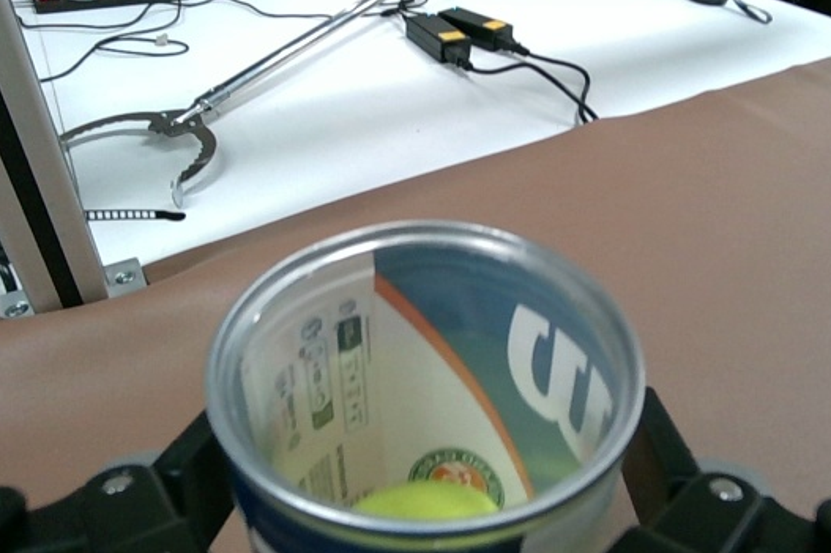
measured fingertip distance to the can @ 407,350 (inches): 0.8
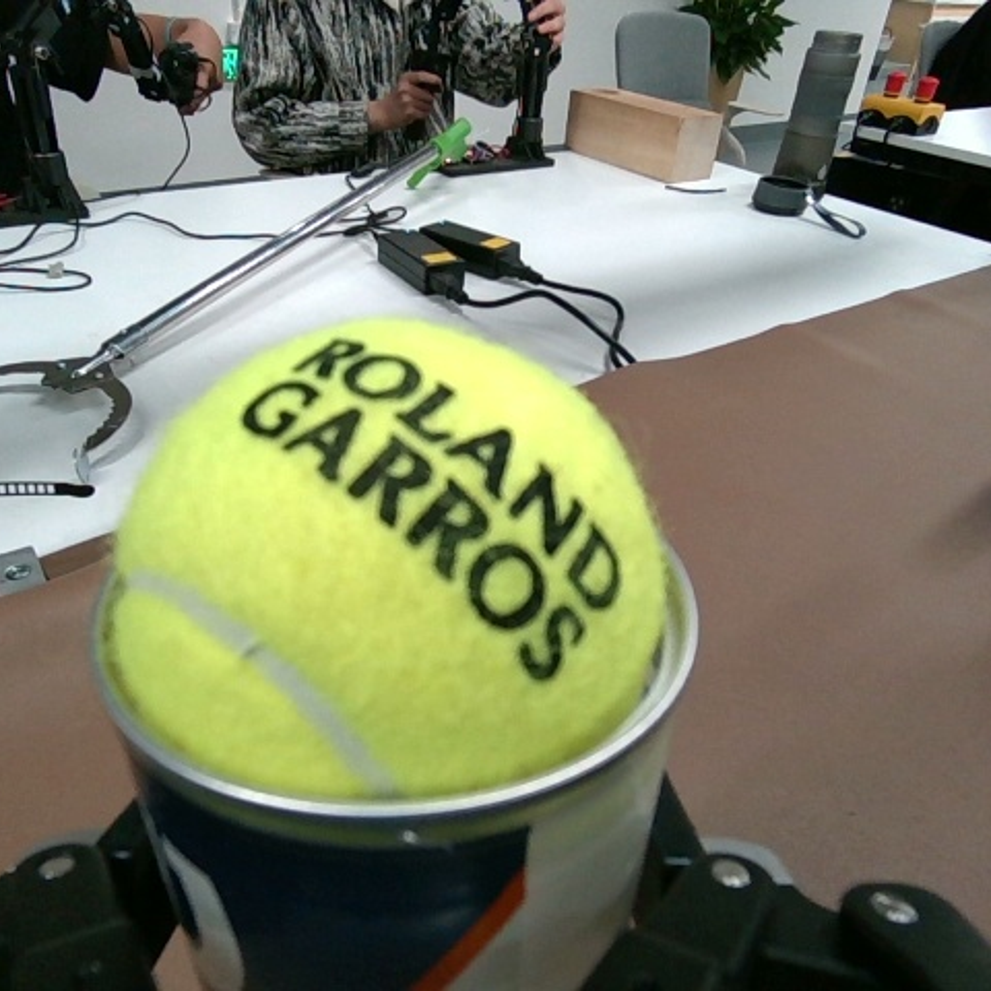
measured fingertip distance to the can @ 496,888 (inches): 3.2
